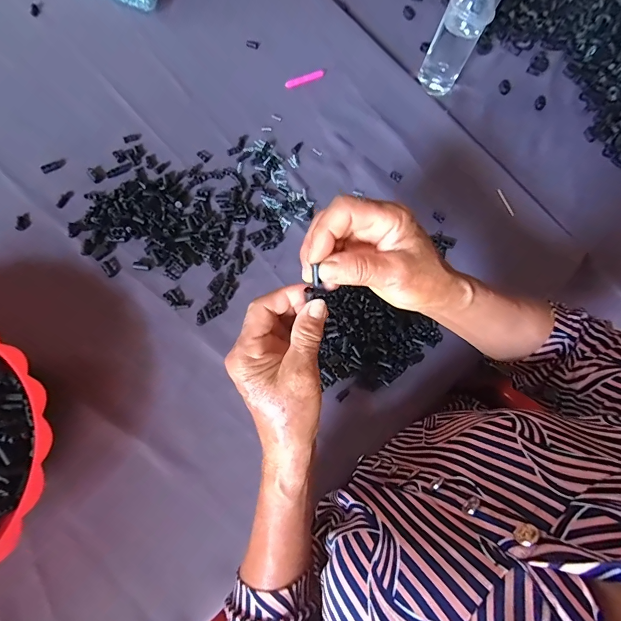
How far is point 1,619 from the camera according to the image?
0.322m

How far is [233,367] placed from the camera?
0.799 ft

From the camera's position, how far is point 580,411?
33.7 centimetres

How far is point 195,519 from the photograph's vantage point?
36.5 centimetres

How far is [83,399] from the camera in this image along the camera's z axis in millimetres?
370

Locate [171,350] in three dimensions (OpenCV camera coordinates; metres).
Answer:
(-0.153, 0.045, 0.407)

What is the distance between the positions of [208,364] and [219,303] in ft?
0.231

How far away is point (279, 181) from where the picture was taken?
0.489 meters

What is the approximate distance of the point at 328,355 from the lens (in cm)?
41.3

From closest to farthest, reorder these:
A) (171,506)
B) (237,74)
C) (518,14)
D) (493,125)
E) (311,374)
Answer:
(311,374) → (171,506) → (237,74) → (493,125) → (518,14)

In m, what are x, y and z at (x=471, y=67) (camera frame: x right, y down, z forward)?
(0.281, -0.423, 0.643)

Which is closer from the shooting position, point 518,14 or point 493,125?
point 493,125

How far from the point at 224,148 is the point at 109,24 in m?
0.261

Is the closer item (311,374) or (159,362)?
(311,374)

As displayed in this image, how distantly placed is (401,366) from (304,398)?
218mm

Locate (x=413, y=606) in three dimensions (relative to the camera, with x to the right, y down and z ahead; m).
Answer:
(0.054, 0.155, 0.193)

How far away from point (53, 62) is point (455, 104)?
0.590 m

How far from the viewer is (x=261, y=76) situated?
54.3cm

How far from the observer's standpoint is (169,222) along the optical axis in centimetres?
44.8

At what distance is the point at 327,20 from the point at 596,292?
1.931ft

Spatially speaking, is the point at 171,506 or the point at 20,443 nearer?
the point at 20,443

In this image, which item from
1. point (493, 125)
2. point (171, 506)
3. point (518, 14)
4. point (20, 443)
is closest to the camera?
point (20, 443)

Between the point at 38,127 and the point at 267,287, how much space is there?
361 millimetres
